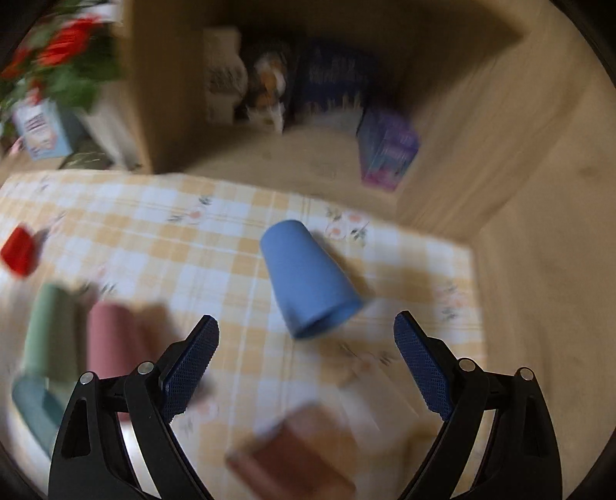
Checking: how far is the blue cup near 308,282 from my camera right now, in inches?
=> 7.8 inches
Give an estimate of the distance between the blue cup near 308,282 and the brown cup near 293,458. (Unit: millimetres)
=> 175 millimetres
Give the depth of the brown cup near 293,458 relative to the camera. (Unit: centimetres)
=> 16.6 centimetres
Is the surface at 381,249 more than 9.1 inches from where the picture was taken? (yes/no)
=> yes
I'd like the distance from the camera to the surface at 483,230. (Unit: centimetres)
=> 31.6 centimetres
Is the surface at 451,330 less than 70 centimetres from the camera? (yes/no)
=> yes
